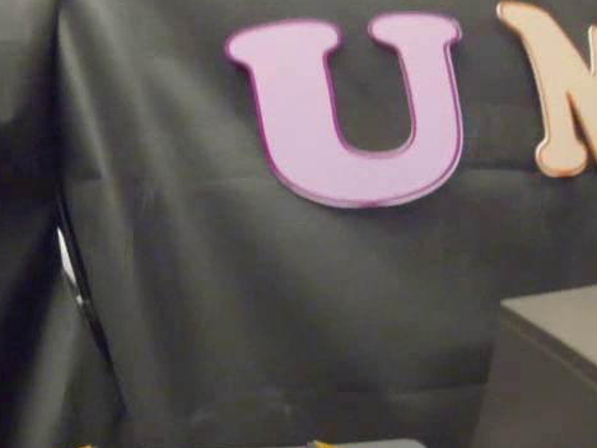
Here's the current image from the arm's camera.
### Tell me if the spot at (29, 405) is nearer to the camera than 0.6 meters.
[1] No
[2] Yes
[2]

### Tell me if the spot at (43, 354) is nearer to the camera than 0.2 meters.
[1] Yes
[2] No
[2]

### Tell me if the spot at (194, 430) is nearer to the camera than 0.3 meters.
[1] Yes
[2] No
[2]

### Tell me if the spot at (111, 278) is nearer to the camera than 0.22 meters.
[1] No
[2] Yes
[1]

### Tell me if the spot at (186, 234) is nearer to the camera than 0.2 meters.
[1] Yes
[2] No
[2]

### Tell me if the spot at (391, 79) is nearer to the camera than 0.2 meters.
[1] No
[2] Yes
[1]

